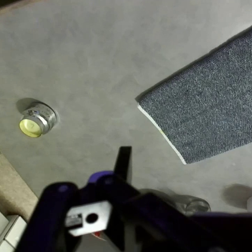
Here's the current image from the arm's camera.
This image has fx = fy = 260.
To grasp the round silvery jar at (43, 116), the gripper must open about 94 mm.
Going straight from the grey table at (89, 52) to the round silvery jar at (43, 116) covers 197 mm.
The grey table at (89, 52) sits 558 mm from the camera.
